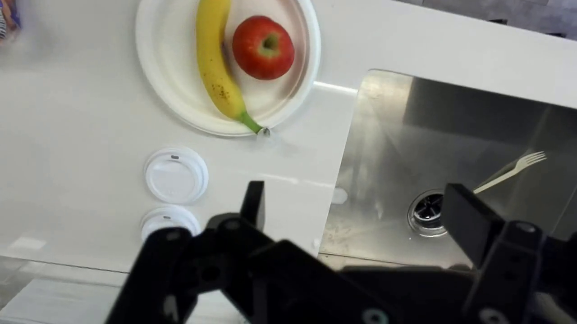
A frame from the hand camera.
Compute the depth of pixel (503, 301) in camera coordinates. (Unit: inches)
approximately 2.9 inches
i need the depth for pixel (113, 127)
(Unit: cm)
approximately 45.9 centimetres
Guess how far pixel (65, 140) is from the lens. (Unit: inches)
approximately 18.3 inches
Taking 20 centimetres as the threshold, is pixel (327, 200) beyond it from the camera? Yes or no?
yes
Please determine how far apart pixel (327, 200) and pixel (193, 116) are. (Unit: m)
approximately 0.229 metres
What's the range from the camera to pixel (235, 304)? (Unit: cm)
approximately 11.0 centimetres
